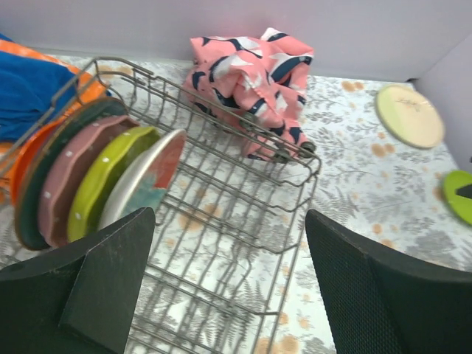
(1) From fingertips to the green plate near <104, 107>, what's the distance, in inches?
Solution: 10.6 inches
